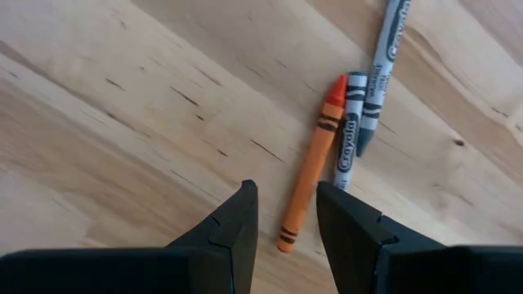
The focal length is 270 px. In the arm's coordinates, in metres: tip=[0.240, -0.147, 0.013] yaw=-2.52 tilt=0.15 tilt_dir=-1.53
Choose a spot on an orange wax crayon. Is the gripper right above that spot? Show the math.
Orange wax crayon: at (311, 163)
Where the gripper would land: (283, 172)
Gap right in the picture ≈ 0.013 m
Gap up in the picture ≈ 0.006 m
Picture right, in the arm's axes = (cos(yaw), sin(yaw)) = (cos(-2.52), sin(-2.52)) = (-0.813, -0.582)
Picture up, in the arm's axes = (-sin(yaw), cos(yaw)) = (0.582, -0.813)
Move = gap right × picture right + gap up × picture up = 0.013 × (-0.813, -0.582) + 0.006 × (0.582, -0.813) = (-0.007, -0.012) m
Target = tip + move = (0.240, -0.147) + (-0.007, -0.012) = (0.233, -0.159) m
Distance to move = √((-0.007)² + (-0.012)²) = 0.014 m
Lined up (within 0.02 m)? 0.014 < 0.02, so yes
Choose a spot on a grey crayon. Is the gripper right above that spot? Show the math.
Grey crayon: at (350, 140)
Where the gripper would land: (283, 172)
Gap right in the picture ≈ 0.031 m
Gap up in the picture ≈ 0.017 m
Picture right, in the arm's axes = (cos(yaw), sin(yaw)) = (cos(-2.52), sin(-2.52)) = (-0.813, -0.582)
Picture up, in the arm's axes = (-sin(yaw), cos(yaw)) = (0.582, -0.813)
Move = gap right × picture right + gap up × picture up = 0.031 × (-0.813, -0.582) + 0.017 × (0.582, -0.813) = (-0.015, -0.032) m
Target = tip + move = (0.240, -0.147) + (-0.015, -0.032) = (0.225, -0.179) m
Distance to move = √((-0.015)² + (-0.032)²) = 0.035 m
Lined up (within 0.02 m)? 0.035 ≥ 0.02, so no
